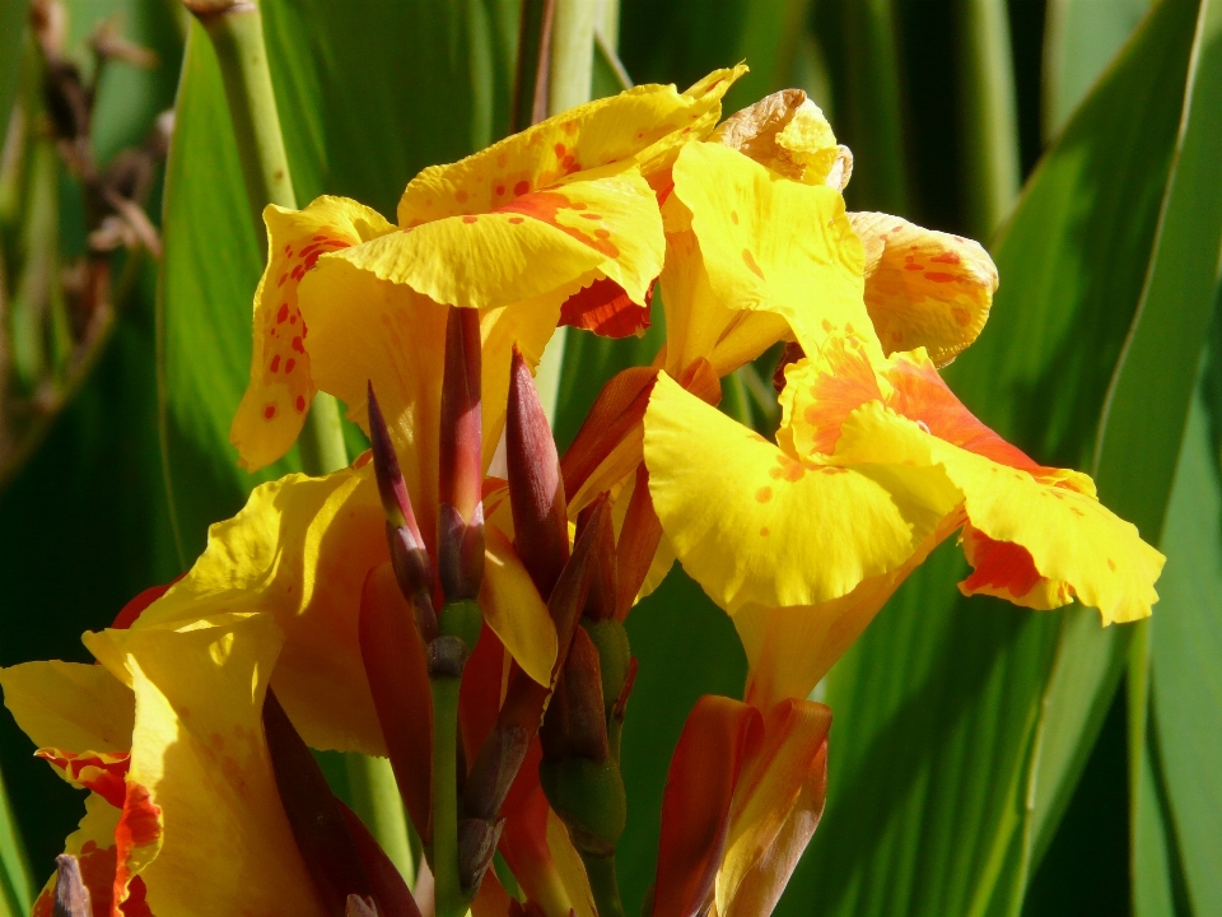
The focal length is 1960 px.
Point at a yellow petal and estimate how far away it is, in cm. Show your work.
Position in the image: (569, 148)
Opposite edges: (399, 209), (745, 71)
Size in pixels = sqrt((745 - 399)^2 + (209 - 71)^2) = 373 px
Real size ≈ 6.0 cm
Depth = focal length * real size / size in pixels = 1960 * 6.0 / 373 = 31.5 cm
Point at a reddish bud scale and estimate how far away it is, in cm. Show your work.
Position in the image: (533, 483)
Opposite edges: (516, 348), (549, 595)
Size in pixels = sqrt((549 - 516)^2 + (595 - 348)^2) = 249 px
Real size ≈ 4.1 cm
Depth = focal length * real size / size in pixels = 1960 * 4.1 / 249 = 32.3 cm
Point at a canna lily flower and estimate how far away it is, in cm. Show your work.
Position in the image: (871, 508)
Opposite edges: (649, 485), (1161, 558)
Size in pixels = sqrt((1161 - 649)^2 + (558 - 485)^2) = 517 px
Real size ≈ 8.0 cm
Depth = focal length * real size / size in pixels = 1960 * 8.0 / 517 = 30.3 cm
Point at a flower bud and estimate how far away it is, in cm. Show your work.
Position in the image: (460, 462)
Opposite edges: (457, 600), (462, 310)
Size in pixels = sqrt((462 - 457)^2 + (600 - 310)^2) = 290 px
Real size ≈ 4.8 cm
Depth = focal length * real size / size in pixels = 1960 * 4.8 / 290 = 32.4 cm
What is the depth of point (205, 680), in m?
0.322
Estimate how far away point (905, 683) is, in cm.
46.7
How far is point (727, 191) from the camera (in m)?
0.319
